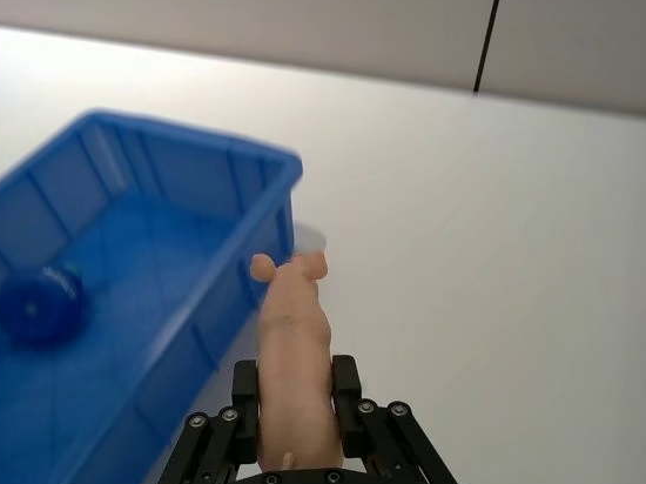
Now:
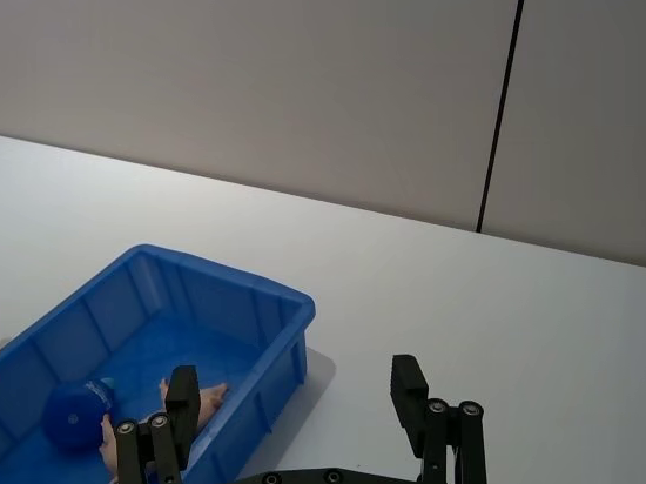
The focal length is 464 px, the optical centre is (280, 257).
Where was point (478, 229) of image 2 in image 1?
[476, 89]
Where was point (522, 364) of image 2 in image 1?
[527, 225]
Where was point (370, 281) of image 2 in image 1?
[359, 149]
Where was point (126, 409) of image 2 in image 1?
[93, 299]
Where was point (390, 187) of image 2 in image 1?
[378, 46]
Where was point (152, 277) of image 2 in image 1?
[110, 151]
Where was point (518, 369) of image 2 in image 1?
[524, 230]
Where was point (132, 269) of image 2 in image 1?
[86, 141]
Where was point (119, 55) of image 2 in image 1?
out of view
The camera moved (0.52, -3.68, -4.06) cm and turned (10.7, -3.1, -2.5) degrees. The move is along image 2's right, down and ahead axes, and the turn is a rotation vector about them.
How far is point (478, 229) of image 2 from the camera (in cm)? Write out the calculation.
Same point in image 1: (476, 89)
Lens distortion: small
With the camera's turn undone = (476, 89) rotated by (-10.7, 3.1, 2.5) degrees = (502, 188)
Parallax in y = 188 - 229 = -41 px
Pixels from centre = 188 - 257 = -69 px
Depth = (focal length * move down - pixels from centre * move ahead) / parallax = (464 * (-3.68) - (-69) * (-4.06)) / (-41) = (-1707.52 - 280.14) / (-41) = -1987.66 / (-41) = 48.5 cm
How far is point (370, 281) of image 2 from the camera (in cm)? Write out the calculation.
Same point in image 1: (359, 149)
Lens distortion: small
With the camera's turn undone = (359, 149) rotated by (-10.7, 3.1, 2.5) degrees = (386, 241)
Parallax in y = 241 - 281 = -40 px
Pixels from centre = 241 - 257 = -16 px
Depth = (focal length * move down - pixels from centre * move ahead) / parallax = (464 * (-3.68) - (-16) * (-4.06)) / (-40) = (-1707.52 - 64.96) / (-40) = -1772.48 / (-40) = 44.3 cm
